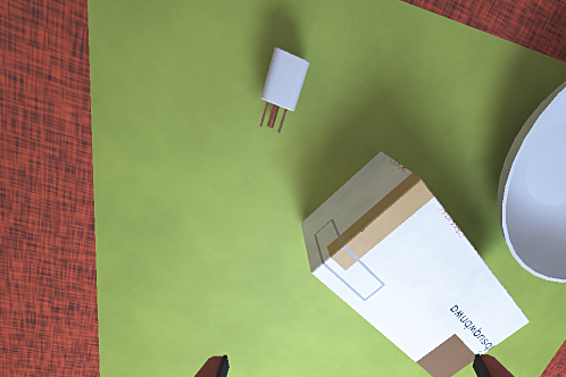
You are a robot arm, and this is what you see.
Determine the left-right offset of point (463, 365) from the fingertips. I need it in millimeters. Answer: 106 millimeters right
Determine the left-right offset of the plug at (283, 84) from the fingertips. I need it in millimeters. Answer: 36 millimeters left
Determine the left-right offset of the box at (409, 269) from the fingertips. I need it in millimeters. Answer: 48 millimeters right
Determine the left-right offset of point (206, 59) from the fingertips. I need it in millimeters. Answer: 90 millimeters left
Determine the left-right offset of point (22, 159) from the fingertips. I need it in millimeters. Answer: 224 millimeters left
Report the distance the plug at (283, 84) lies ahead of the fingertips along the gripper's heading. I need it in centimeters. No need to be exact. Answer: 13 centimeters
